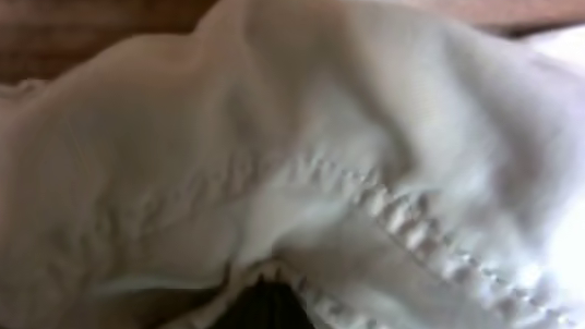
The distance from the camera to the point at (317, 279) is 100 millimetres.
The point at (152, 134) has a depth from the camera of 90 millimetres.
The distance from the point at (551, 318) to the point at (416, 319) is 45 millimetres.
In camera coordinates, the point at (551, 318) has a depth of 114 millimetres.
